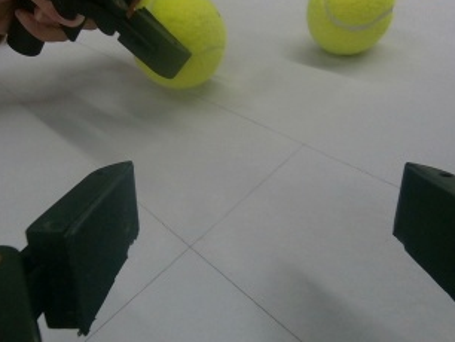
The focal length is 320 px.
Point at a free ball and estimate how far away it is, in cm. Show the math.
Location: (351, 14)
Edge pixels: (307, 20), (391, 20)
Size in the image = 391 - 307 = 84 px
Real size ≈ 6.2 cm
Depth = focal length · real size / size in the image = 320 · 6.2 / 84 = 23.6 cm
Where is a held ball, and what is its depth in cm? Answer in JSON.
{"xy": [192, 30], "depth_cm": 20.3}
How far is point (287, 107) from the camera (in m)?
0.227
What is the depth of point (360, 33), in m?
0.240
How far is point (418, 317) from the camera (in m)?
0.121
